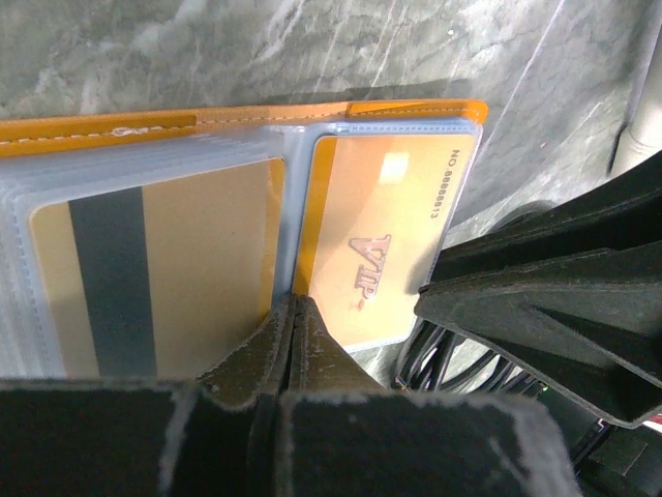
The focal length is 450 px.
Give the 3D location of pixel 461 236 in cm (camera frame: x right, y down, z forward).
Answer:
(6.1, -0.5, 21.0)

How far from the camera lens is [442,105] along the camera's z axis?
143 millimetres

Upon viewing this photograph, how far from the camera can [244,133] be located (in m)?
0.105

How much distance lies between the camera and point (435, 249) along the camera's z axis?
0.163m

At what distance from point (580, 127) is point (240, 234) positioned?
0.204 m

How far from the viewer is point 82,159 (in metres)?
0.081

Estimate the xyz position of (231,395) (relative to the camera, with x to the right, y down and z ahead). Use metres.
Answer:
(-0.016, 0.023, 0.070)

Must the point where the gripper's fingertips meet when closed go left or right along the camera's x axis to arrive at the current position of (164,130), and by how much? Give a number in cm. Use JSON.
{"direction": "left", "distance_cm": 2.5}

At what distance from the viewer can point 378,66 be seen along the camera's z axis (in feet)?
0.414

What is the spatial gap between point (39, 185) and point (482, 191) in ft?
0.565

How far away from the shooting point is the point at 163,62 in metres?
0.090

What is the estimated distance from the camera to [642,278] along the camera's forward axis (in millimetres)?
121

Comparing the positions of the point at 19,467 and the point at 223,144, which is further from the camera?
the point at 223,144

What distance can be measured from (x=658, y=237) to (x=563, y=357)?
50 millimetres

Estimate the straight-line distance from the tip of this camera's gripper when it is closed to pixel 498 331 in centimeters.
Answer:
7.1

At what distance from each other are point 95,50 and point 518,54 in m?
0.144

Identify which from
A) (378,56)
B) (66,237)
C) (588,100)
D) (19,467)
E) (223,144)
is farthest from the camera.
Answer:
(588,100)

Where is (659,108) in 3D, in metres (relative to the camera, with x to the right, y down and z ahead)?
(0.171, -0.073, 0.236)

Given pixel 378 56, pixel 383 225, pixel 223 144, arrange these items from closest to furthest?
pixel 223 144 < pixel 378 56 < pixel 383 225

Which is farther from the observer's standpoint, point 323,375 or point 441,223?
point 441,223

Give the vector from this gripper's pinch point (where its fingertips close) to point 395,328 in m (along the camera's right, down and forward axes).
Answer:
(0.037, 0.014, 0.032)

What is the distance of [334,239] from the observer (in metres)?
0.141

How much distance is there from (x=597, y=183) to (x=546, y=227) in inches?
6.71

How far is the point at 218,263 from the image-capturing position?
0.104m

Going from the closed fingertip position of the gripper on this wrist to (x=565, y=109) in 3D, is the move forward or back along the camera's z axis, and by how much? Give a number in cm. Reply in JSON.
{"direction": "forward", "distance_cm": 6.1}

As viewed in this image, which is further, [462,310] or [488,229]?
[488,229]
